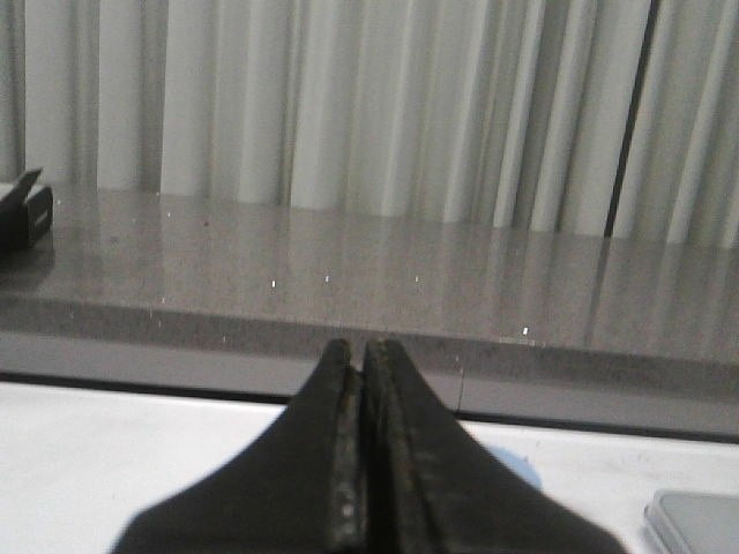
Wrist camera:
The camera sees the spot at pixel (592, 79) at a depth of 115.4 cm.
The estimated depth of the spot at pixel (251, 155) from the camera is 114.3 cm.
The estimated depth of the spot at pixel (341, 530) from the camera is 5.9 cm.
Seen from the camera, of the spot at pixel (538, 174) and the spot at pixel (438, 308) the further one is the spot at pixel (538, 174).
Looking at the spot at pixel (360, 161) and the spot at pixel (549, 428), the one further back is the spot at pixel (360, 161).
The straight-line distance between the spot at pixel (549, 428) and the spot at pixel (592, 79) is 80.4 cm.
